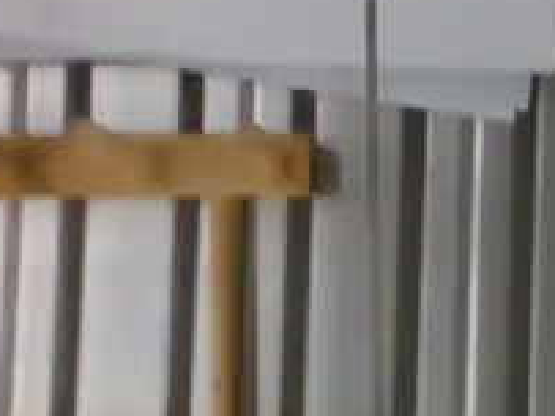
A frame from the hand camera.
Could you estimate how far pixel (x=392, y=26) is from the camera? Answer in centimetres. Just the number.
30.1
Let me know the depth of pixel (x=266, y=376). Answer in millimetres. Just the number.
305
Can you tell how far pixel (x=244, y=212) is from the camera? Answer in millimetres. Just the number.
306
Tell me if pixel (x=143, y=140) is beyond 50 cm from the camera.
no
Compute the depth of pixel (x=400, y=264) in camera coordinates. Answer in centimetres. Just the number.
30.1
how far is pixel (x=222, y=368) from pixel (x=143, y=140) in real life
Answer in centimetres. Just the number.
5.8
